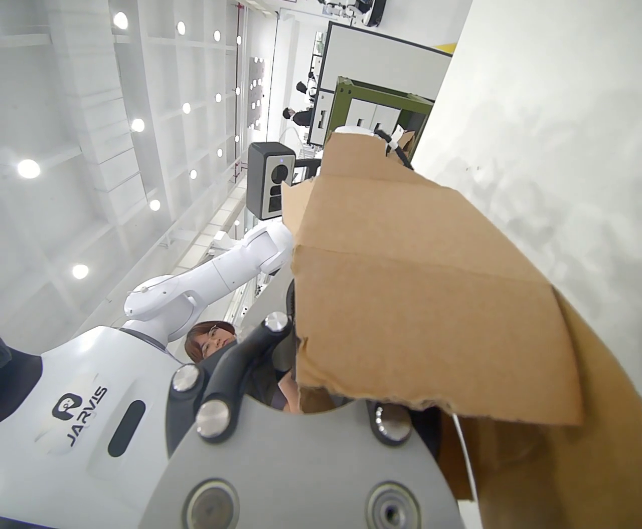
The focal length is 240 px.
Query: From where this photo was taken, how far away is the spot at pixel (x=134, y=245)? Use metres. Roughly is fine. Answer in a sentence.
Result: It's 4.7 m away.
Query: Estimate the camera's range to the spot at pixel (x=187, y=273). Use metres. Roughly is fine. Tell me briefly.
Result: Estimated at 0.5 m.
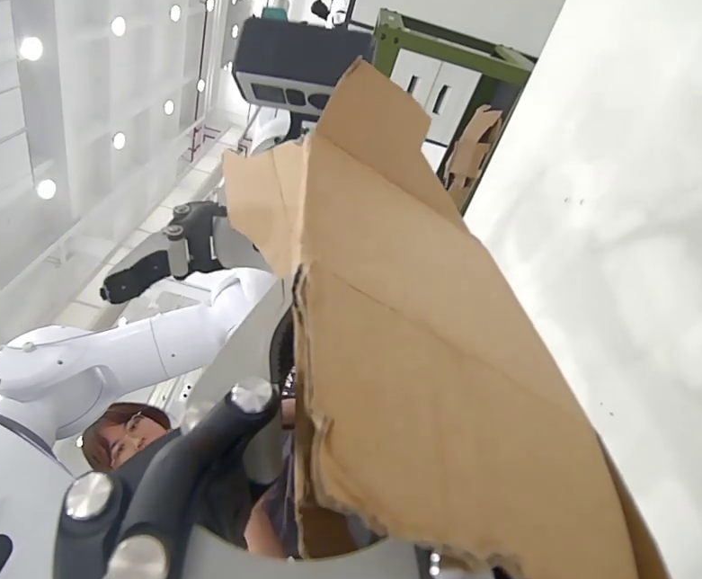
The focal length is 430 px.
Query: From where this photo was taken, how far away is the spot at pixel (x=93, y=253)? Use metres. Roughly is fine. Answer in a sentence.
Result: It's 5.5 m away.
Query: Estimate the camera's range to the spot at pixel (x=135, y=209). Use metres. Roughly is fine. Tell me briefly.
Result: Estimated at 6.1 m.
